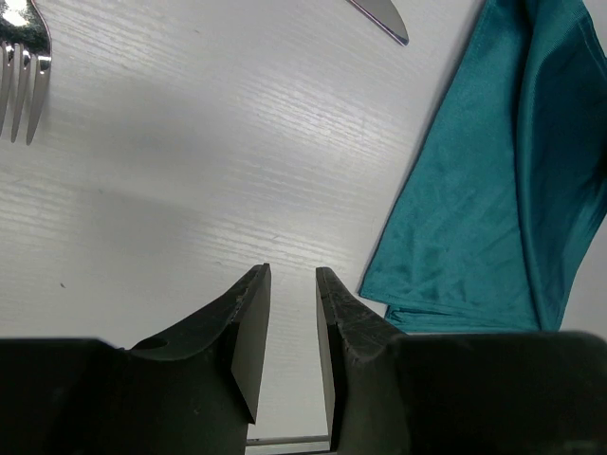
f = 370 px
Which way should I jog the tool to line it up with the silver utensil at pixel (24, 30), left or right? Answer: Left
Could you say whether the cloth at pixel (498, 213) or the knife is closer to the end effector tips? Answer: The knife
how far is the silver utensil at pixel (24, 30) in front of gripper along the direction its pointing
[millimeters] No need to be exact. Answer: 81 millimeters
